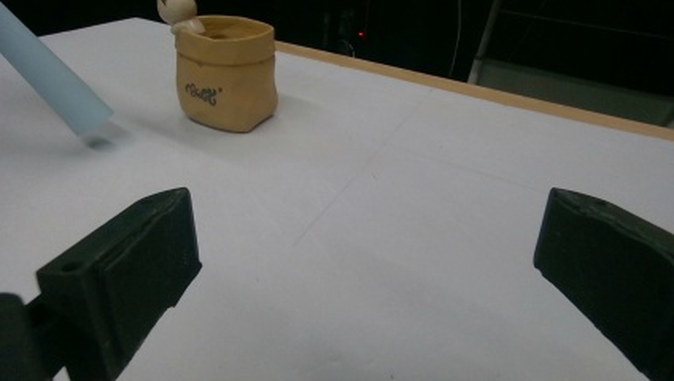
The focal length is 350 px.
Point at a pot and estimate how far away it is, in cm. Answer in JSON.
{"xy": [226, 75], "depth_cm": 26.0}
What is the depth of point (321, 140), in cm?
29.1
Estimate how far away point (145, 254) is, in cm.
6.7
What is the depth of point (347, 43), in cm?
184.1
